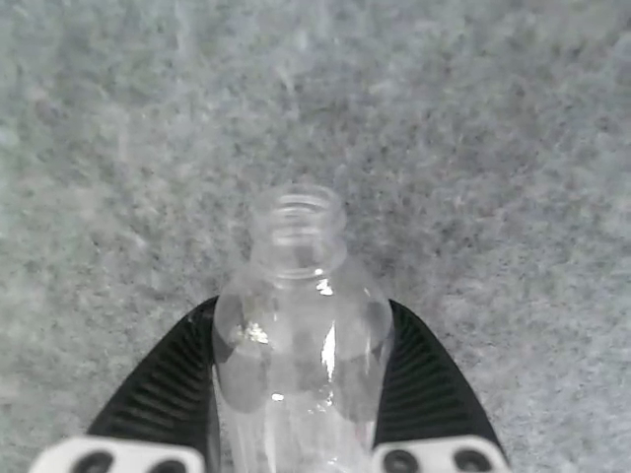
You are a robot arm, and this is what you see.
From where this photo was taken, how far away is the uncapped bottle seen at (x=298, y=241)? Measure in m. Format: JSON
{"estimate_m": 0.115}
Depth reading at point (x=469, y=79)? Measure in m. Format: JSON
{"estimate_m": 0.107}
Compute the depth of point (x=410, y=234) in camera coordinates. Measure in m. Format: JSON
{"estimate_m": 0.124}
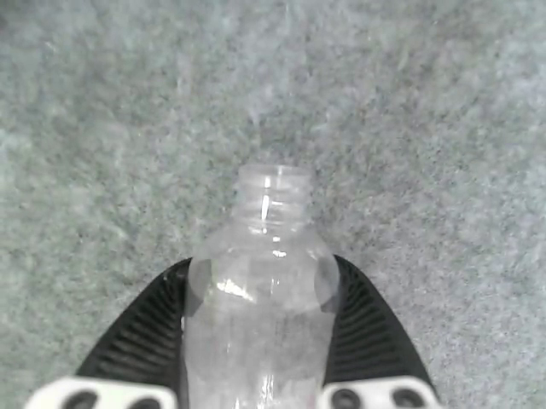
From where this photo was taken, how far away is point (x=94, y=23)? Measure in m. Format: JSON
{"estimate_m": 0.115}
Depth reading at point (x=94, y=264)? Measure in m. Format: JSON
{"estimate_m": 0.134}
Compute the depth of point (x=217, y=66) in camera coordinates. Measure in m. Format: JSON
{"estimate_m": 0.123}
